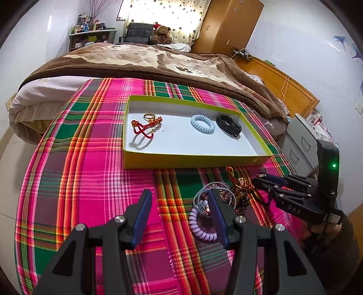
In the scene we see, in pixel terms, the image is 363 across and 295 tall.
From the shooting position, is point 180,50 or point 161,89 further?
point 180,50

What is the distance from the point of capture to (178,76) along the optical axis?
51.7 centimetres

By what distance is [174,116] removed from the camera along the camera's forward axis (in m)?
0.277

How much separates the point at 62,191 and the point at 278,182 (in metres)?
0.329

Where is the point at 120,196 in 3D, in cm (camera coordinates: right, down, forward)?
(-6.8, 4.6, 14.7)

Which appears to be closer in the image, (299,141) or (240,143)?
(240,143)

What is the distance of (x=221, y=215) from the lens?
0.269 feet

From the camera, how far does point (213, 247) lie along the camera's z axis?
0.446 feet

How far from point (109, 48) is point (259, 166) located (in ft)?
4.662

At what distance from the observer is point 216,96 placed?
44.1 cm

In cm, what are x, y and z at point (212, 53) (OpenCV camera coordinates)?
(47.8, -146.8, 156.2)

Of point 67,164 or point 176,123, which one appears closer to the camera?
point 67,164

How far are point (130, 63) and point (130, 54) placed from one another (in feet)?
1.059

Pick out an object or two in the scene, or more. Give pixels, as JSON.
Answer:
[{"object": "lilac spiral hair tie", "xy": [202, 229]}]

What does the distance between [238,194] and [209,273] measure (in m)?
0.111

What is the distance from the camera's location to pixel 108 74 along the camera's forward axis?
425 mm

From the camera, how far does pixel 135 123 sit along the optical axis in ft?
0.616

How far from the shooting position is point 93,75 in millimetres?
405
